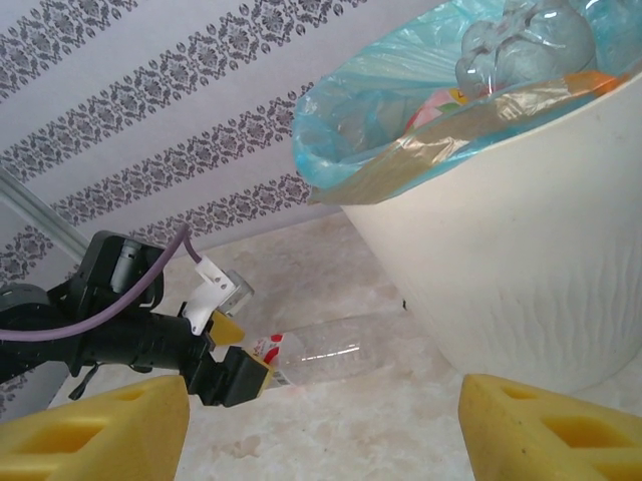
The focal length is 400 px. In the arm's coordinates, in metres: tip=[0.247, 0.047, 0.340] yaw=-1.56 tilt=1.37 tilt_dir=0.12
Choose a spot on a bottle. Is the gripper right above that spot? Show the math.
Bottle: at (344, 348)
Where the gripper would land: below the image
Gap right in the image ≈ -0.130 m
Gap up in the image ≈ 0.266 m
Image right, in the arm's axes = (cos(yaw), sin(yaw)) = (cos(-1.56), sin(-1.56)) = (0.011, -1.000)
Image up, in the arm's axes = (-sin(yaw), cos(yaw)) = (1.000, 0.011)
Move = gap right × image right + gap up × image up = -0.130 × (0.011, -1.000) + 0.266 × (1.000, 0.011) = (0.265, 0.133) m
Goal = tip + move = (0.247, 0.047) + (0.265, 0.133) = (0.512, 0.180) m
Length of the move = √(0.265² + 0.133²) = 0.297 m
Lined up (within 0.02 m)? 0.297 ≥ 0.02, so no
